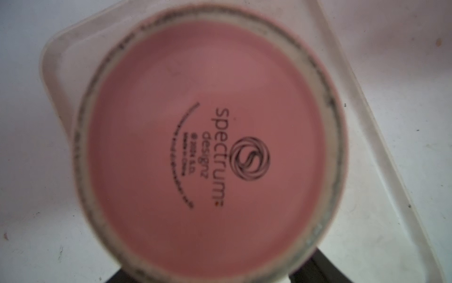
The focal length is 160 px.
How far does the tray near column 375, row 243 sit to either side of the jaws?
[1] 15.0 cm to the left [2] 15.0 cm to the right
[2]
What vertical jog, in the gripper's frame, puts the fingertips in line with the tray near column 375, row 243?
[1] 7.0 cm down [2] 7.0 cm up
[1]
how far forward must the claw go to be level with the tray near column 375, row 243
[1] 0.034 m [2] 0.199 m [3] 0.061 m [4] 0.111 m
[1]
